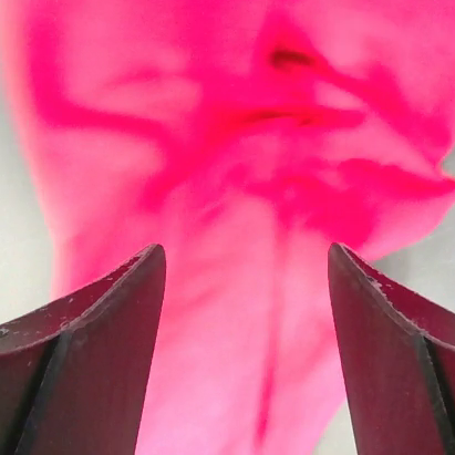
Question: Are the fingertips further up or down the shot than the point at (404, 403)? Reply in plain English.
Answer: The fingertips are further up in the shot.

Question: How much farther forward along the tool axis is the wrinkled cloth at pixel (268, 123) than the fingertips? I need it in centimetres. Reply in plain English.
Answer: For the fingertips to be even with the wrinkled cloth at pixel (268, 123), the arm must advance 7.1 cm.

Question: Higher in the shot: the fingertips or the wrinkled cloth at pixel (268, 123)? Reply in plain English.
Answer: In the shot, the wrinkled cloth at pixel (268, 123) appears higher than the fingertips.

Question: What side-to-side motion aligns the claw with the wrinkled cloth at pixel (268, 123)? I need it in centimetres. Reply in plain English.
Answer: Laterally, the wrinkled cloth at pixel (268, 123) lies away from the gripper tips by 0.9 cm right.

